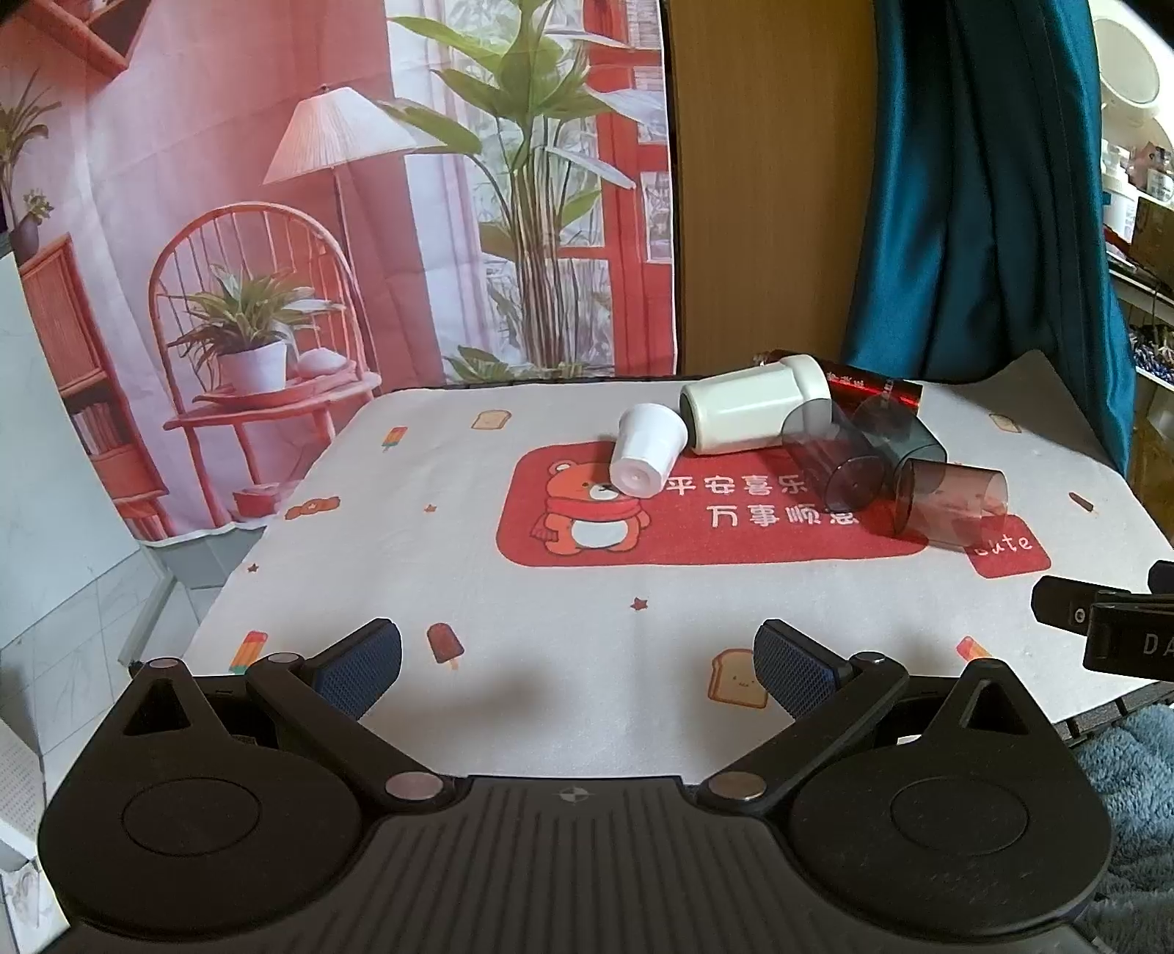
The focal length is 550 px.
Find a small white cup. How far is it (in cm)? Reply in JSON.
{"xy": [654, 435], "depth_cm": 45.7}
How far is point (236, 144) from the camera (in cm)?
56.0
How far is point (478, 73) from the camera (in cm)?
57.5
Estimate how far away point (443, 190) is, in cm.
67.7
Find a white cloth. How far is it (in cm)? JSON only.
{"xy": [569, 680], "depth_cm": 32.7}
